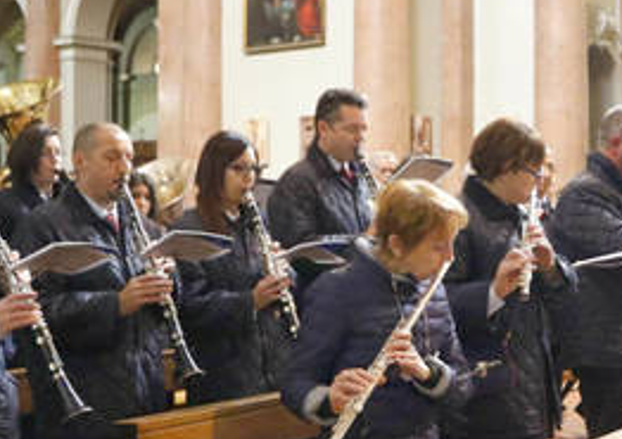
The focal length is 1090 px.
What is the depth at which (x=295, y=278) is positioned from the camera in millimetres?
4390

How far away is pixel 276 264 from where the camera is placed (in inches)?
159

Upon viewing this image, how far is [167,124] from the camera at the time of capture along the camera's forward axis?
47.0 ft

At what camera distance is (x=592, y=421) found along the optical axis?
4.27 meters

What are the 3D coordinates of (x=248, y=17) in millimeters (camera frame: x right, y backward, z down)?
(-783, -13651, -2525)

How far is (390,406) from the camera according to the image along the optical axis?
2.83m

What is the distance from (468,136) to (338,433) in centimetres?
1074

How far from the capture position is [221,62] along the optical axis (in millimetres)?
13965

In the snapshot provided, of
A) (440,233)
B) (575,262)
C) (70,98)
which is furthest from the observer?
(70,98)

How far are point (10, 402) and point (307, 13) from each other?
33.8ft

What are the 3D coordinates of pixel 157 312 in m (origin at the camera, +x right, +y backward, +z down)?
(-0.53, -3.79, 0.32)

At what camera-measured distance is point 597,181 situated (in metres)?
4.21

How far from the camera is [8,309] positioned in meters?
2.88

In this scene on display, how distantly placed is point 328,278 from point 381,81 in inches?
366

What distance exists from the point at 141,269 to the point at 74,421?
572mm

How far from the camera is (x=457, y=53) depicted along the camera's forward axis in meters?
12.9

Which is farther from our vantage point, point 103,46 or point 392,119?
point 103,46

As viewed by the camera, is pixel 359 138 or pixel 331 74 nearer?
pixel 359 138

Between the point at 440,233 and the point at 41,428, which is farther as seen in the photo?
the point at 41,428

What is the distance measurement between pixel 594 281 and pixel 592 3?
33.7 ft

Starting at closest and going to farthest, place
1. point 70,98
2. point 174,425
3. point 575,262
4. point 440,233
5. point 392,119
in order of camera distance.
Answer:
point 440,233
point 174,425
point 575,262
point 392,119
point 70,98

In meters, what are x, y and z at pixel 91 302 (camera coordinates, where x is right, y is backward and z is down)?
(-0.70, -3.50, 0.26)

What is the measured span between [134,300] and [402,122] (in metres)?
8.90
